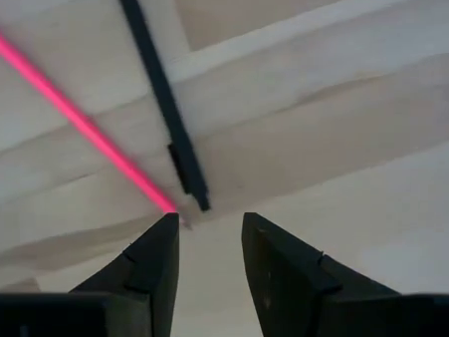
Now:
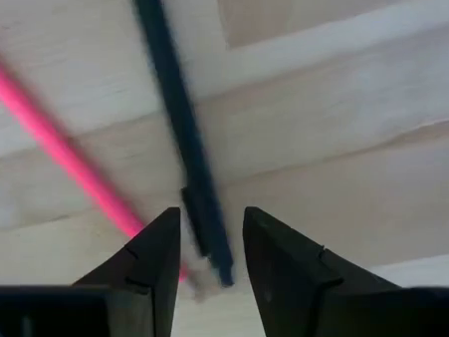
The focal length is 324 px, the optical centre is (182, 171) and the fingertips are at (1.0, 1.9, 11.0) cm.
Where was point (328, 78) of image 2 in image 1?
[253, 64]
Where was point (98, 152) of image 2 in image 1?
[109, 125]
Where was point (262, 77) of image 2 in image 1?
[213, 66]
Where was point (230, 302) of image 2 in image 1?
[213, 230]
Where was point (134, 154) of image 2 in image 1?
[134, 124]
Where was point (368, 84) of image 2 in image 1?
[278, 67]
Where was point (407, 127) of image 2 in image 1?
[310, 90]
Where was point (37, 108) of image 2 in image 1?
[66, 97]
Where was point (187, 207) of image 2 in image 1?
[172, 159]
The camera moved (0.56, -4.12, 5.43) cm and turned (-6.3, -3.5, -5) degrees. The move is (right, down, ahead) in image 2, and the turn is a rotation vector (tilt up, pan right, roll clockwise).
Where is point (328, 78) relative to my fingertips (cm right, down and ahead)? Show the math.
Match in image 1: (253, 64)
Lens distortion: small
With the camera's turn undone = (253, 64) rotated by (6.3, 3.5, 5) degrees = (289, 29)
Shift in y = 29 − 78 = -49 px
Pixels from centre = 29 − 171 = -142 px
Depth = (focal length × move down − pixels from centre × move ahead) ÷ shift = (324 × (-4.12) − (-142) × 5.43) ÷ (-49) = (-1334.88 − (-771.06)) ÷ (-49) = -563.82 ÷ (-49) = 11.5 cm
Right of the camera = (x − centre x) × depth ÷ focal length = (328 − 182) × 11.5 ÷ 324 = 5.2 cm
Down from the camera = (y − centre y) × depth ÷ focal length = (78 − 171) × 11.5 ÷ 324 = -3.3 cm
From the fingertips = (right, down, depth) − fingertips = (5.2, -3.3, 11.5) − (1.0, 1.9, 11.0) = (4.2, -5.2, 0.5) cm
Would the fingertips close on that exact spot? no
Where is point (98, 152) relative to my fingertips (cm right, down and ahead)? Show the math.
Match in image 1: (109, 125)
Lens distortion: small
With the camera's turn undone = (109, 125) rotated by (6.3, 3.5, 5) degrees = (134, 83)
Shift in y = 83 − 152 = -69 px
Pixels from centre = 83 − 171 = -88 px
Depth = (focal length × move down − pixels from centre × move ahead) ÷ shift = (324 × (-4.12) − (-88) × 5.43) ÷ (-69) = (-1334.88 − (-477.84)) ÷ (-69) = -857.04 ÷ (-69) = 12.4 cm
Right of the camera = (x − centre x) × depth ÷ focal length = (98 − 182) × 12.4 ÷ 324 = -3.2 cm
Down from the camera = (y − centre y) × depth ÷ focal length = (152 − 171) × 12.4 ÷ 324 = -0.7 cm
From the fingertips = (right, down, depth) − fingertips = (-3.2, -0.7, 12.4) − (1.0, 1.9, 11.0) = (-4.2, -2.6, 1.4) cm
Would the fingertips close on that exact spot? no
